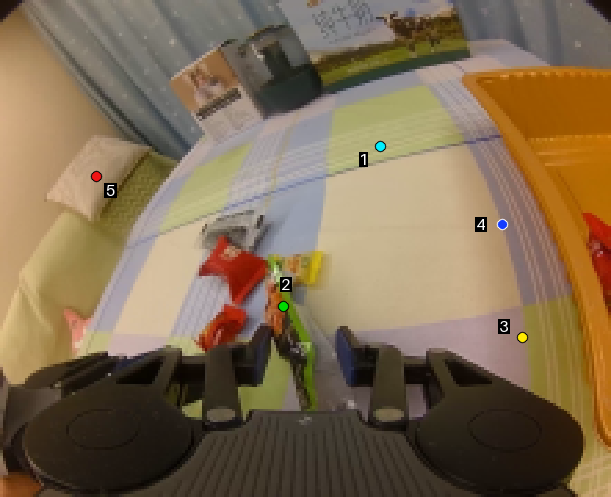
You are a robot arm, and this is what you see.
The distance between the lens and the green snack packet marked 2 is 15.0 centimeters.
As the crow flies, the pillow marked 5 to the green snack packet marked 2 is 124.3 centimeters.
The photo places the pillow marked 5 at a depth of 93.7 centimeters.
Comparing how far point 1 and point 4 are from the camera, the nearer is point 4.
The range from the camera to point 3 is 11.9 centimeters.
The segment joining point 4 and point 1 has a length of 15.9 centimeters.
